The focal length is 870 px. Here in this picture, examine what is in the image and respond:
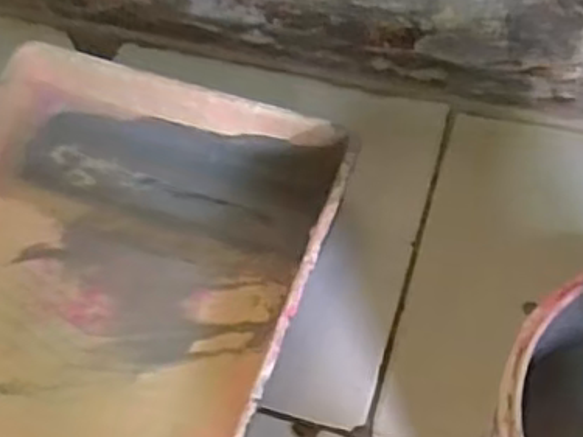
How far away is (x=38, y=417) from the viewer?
1.939 feet

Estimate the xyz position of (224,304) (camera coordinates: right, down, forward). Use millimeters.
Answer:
(-49, 62, 628)

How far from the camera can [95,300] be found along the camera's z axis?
0.64 metres

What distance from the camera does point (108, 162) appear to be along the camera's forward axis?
2.438ft

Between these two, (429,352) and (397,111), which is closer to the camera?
(429,352)

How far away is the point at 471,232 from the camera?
2.259 feet

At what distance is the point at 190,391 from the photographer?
1.948 feet

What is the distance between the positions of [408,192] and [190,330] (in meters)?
0.21

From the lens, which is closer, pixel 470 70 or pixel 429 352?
pixel 429 352

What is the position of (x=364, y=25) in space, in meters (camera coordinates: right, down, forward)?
(0.060, -0.158, 0.725)

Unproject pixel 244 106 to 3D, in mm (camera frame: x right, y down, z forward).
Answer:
(-35, -82, 646)

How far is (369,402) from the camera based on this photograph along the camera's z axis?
611 mm

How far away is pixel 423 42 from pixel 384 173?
4.36 inches

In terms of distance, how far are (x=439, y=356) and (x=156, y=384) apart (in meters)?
0.20

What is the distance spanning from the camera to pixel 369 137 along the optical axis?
717mm

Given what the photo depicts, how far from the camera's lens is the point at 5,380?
60.9 cm

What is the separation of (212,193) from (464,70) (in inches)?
9.10

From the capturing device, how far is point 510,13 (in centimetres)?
66.4

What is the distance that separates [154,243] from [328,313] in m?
0.14

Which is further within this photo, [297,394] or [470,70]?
[470,70]
